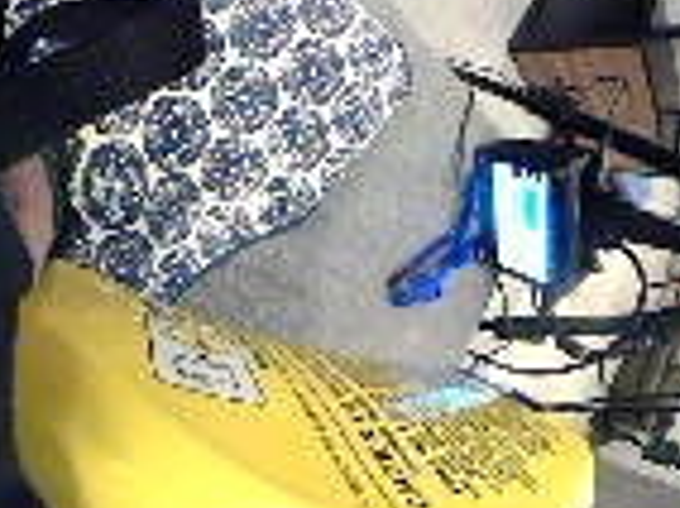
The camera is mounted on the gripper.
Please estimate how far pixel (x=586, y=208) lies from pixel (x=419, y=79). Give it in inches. The distance is about 7.1 in.
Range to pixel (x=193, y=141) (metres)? I'd estimate 0.189 m.
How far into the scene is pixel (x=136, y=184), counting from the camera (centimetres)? I'd say 17.1 cm.
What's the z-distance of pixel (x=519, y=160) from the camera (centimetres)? Close to 27.9 cm.
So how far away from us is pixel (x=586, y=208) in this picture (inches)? I'd estimate 10.1 in.
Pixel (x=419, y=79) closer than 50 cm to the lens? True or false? true
